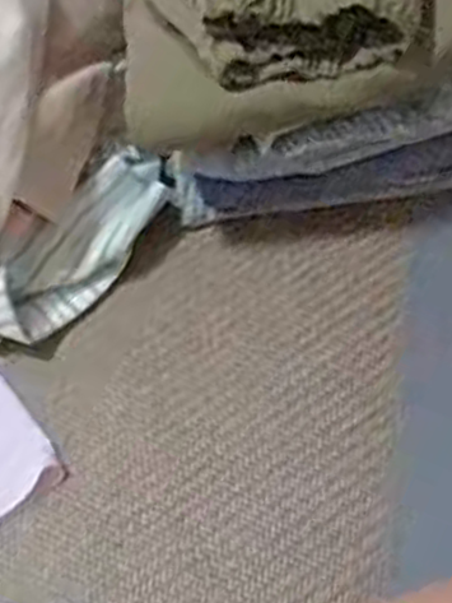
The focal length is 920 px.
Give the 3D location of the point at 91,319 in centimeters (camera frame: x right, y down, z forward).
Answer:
(-8.3, 1.2, 58.0)

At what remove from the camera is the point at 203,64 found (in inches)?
20.08

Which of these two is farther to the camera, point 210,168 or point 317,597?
point 210,168

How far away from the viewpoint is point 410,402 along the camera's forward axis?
522mm

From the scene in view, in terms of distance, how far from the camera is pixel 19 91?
56.9 cm

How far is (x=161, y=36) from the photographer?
52.5cm

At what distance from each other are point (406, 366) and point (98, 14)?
30.6 cm

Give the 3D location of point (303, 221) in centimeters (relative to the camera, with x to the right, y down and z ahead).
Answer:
(5.0, -5.1, 59.1)

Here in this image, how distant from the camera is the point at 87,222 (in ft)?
1.937

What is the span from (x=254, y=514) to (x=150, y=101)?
0.238 metres

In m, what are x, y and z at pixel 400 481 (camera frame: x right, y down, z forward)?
(0.096, 0.099, 0.499)

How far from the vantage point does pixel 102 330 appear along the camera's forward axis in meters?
0.575

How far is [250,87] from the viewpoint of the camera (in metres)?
0.510

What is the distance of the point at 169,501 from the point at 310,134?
22.2 centimetres

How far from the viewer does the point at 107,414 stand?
1.789 ft

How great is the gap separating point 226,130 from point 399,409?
18.7 cm

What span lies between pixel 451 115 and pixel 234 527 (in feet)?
0.875

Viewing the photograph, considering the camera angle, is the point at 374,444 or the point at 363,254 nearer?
the point at 374,444

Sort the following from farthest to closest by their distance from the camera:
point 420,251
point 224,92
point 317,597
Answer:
point 420,251 > point 224,92 > point 317,597

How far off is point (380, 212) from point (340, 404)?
5.19 inches

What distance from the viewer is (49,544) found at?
510mm

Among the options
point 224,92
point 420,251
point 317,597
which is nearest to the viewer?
point 317,597
